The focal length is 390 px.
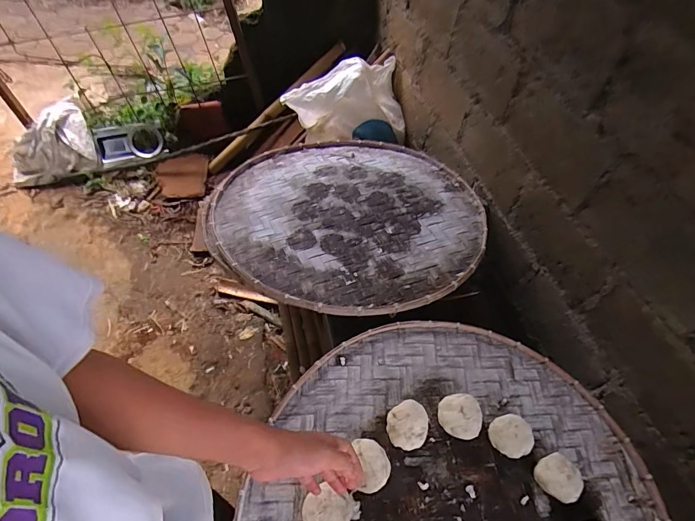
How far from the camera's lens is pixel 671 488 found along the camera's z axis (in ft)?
2.47

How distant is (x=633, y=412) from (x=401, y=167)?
2.711 feet

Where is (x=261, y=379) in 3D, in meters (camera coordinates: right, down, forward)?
(-0.303, 0.424, 1.367)

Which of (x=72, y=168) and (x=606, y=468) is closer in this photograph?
(x=606, y=468)

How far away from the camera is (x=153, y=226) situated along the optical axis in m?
1.66

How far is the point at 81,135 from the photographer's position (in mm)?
1638

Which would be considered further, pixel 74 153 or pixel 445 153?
pixel 74 153

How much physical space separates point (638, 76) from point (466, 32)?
0.55 meters

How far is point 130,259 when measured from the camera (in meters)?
1.65

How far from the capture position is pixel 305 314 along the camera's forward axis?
1081 mm

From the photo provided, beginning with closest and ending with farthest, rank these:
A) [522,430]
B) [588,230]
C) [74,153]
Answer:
[522,430] < [588,230] < [74,153]

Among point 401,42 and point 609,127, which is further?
point 401,42

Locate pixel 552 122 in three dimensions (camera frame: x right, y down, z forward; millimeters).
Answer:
(447, -302, 839)

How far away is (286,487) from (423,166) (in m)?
0.93

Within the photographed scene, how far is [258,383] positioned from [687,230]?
1236 mm

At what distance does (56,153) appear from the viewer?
1630 millimetres

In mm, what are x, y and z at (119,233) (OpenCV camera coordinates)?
(-955, -112, 1622)

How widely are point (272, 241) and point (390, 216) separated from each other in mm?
311

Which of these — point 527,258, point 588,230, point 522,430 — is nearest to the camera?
point 522,430

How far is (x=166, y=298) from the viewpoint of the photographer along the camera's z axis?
150.2 centimetres

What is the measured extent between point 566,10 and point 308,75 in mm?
1057

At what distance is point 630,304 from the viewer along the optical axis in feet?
2.50

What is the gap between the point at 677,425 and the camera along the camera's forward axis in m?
0.73
